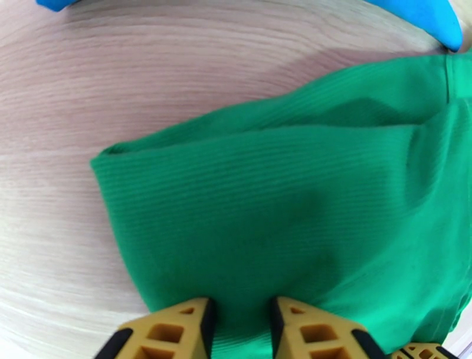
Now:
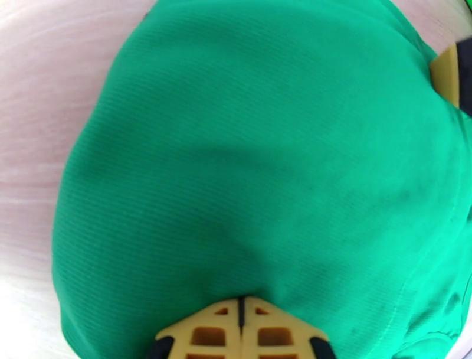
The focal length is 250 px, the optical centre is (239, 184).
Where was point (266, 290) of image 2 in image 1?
moved
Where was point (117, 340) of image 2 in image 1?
out of view
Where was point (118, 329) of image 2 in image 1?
out of view
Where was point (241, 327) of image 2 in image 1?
on the gripper
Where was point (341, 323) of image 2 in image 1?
out of view
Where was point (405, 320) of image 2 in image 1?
out of view
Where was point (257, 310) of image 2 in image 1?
on the gripper
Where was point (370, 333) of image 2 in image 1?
out of view
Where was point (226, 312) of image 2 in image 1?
on the gripper
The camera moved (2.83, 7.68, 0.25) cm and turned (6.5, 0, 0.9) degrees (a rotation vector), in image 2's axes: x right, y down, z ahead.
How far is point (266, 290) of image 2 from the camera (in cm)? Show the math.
Match in image 1: it moved, so can't triangulate
Depth: about 8.6 cm
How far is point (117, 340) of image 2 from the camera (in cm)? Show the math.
Match in image 1: out of view, so can't triangulate
Depth: about 6.4 cm
